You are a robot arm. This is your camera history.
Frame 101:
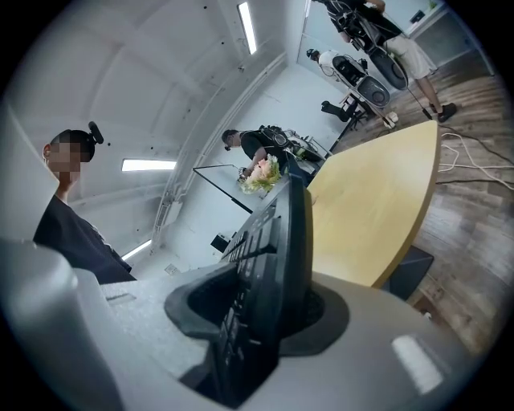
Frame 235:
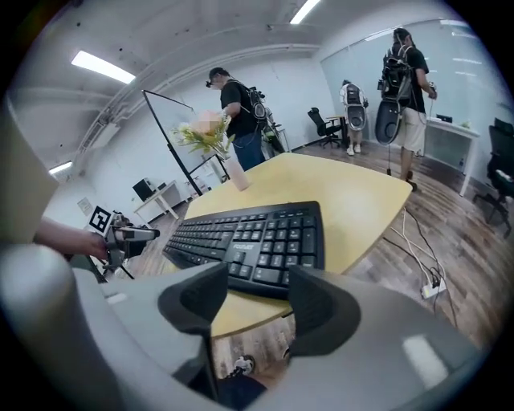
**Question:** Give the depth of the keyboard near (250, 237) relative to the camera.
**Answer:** About 20cm

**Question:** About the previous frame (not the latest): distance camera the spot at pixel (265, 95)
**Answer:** About 297cm

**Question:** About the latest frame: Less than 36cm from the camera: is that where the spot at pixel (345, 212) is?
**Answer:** Yes

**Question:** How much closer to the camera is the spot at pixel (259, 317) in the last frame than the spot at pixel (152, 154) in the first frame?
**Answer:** 239cm

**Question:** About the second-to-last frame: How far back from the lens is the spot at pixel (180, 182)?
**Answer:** About 345cm

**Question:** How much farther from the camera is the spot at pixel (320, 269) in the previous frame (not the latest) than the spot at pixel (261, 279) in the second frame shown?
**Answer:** 13cm

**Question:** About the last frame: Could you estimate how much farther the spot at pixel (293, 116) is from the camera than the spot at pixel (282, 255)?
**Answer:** About 286cm

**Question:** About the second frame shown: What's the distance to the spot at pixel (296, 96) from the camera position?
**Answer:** About 273cm

